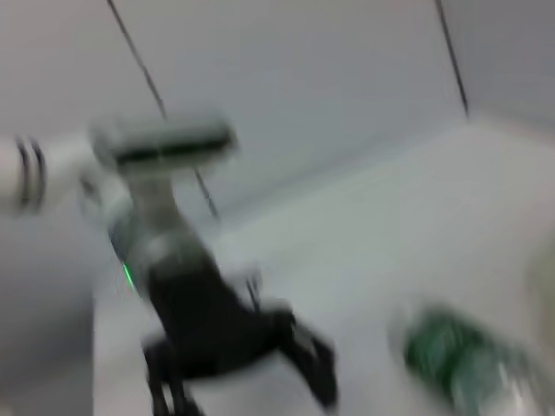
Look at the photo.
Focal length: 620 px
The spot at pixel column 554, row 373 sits 442 mm from the camera.
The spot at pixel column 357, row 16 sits 843 mm from the camera.
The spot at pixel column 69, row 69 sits 783 mm from the camera.
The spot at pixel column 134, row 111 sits 823 mm from the camera.
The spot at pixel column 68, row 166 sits 477 mm from the camera.
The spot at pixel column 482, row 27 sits 789 mm from the camera.
